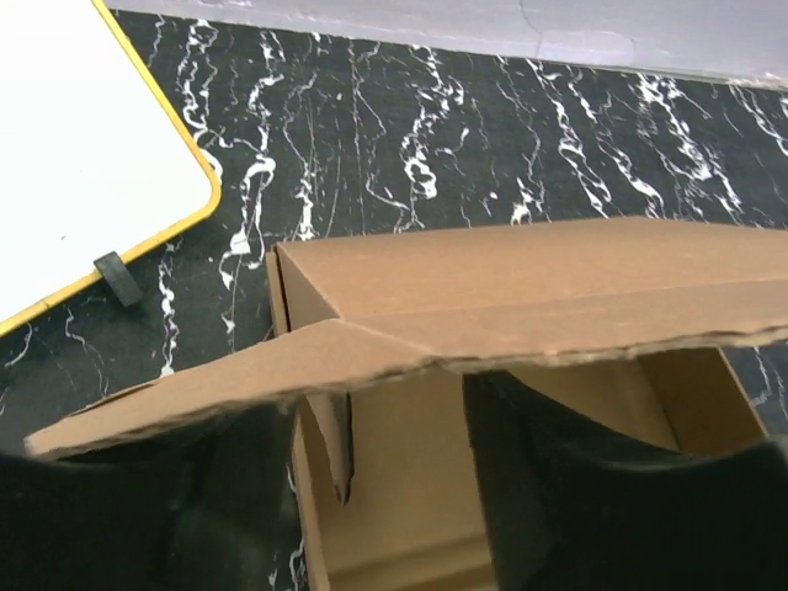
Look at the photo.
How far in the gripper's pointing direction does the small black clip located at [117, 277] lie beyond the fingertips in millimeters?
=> Looks like 101 mm.
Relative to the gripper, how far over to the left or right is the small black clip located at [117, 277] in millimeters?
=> Roughly 151 mm to the left for the small black clip located at [117, 277].
